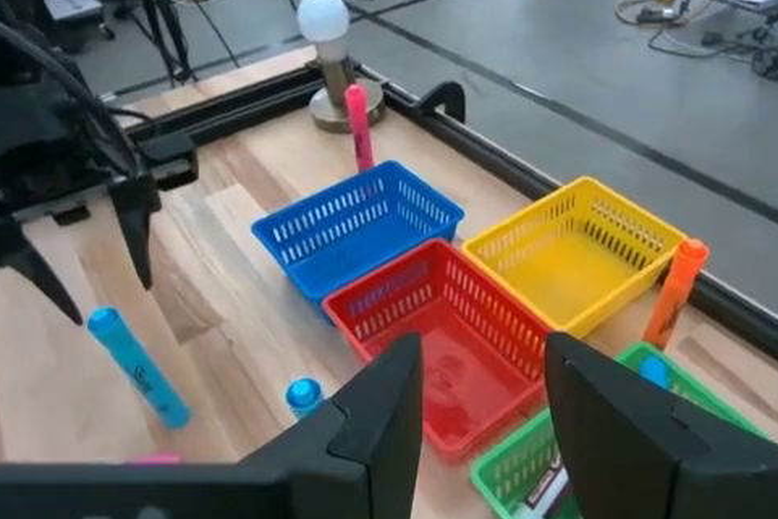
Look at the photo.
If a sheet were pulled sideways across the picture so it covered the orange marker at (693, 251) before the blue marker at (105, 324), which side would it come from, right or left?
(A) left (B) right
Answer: (B) right
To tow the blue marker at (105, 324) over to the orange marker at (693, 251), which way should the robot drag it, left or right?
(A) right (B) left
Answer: (A) right
